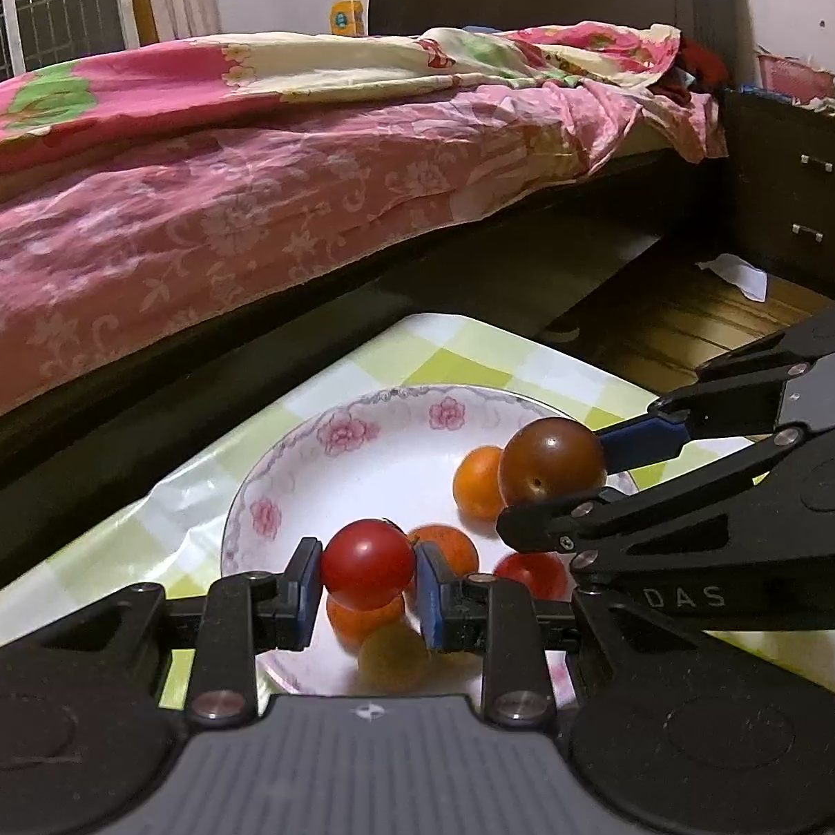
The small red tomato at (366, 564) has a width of 1.1 inches.
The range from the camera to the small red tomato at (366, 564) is 5.7 inches.
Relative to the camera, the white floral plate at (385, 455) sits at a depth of 10.5 inches.
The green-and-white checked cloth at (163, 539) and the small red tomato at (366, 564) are 5.6 inches apart.
